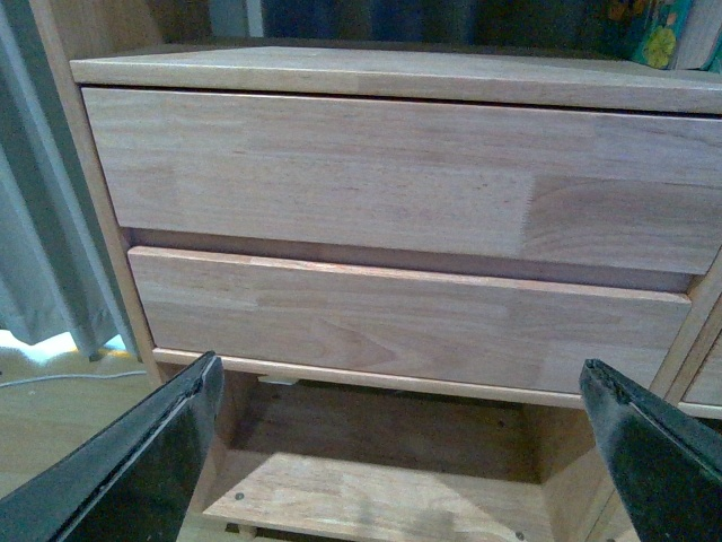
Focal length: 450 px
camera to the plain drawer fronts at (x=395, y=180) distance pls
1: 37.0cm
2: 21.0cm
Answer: 1
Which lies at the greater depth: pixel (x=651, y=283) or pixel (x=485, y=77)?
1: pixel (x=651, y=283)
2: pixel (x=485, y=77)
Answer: 1
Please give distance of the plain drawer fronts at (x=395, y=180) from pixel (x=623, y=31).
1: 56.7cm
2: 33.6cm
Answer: 2
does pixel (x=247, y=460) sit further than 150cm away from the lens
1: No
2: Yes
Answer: 1
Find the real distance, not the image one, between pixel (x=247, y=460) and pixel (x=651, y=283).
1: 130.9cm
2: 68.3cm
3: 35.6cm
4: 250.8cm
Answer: 2
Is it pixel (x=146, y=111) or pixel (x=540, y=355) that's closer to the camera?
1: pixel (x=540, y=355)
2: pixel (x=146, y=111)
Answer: 2
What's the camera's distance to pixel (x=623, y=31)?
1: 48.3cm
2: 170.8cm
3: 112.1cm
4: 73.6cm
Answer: 1
